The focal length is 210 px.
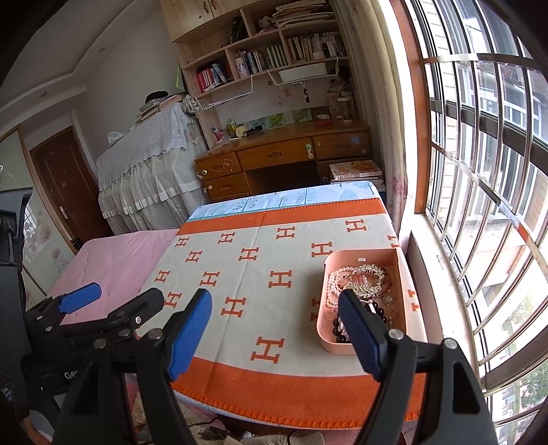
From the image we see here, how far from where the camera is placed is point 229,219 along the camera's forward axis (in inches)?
25.97

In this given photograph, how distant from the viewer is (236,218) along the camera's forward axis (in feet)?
2.139

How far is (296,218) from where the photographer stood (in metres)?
0.566

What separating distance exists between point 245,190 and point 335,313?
1.254m

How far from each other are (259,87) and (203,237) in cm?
144.8

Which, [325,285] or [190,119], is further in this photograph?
[190,119]

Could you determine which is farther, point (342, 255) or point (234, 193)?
point (234, 193)

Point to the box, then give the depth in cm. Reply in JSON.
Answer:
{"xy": [396, 270], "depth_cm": 31.2}

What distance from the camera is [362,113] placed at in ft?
3.595

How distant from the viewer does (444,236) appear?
2.339ft

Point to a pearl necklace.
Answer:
[331, 284]

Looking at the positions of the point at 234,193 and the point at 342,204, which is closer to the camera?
the point at 342,204

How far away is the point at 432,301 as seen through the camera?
1.981ft

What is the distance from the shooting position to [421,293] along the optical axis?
74.2 centimetres

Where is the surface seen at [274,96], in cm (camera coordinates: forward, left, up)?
(142.8, 0.3, 113.6)

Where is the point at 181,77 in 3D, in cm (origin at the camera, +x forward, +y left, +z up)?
(114.5, 72.1, 121.4)

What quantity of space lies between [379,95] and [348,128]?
42.5 cm

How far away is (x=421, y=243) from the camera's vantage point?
31.29 inches

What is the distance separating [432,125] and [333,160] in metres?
0.633
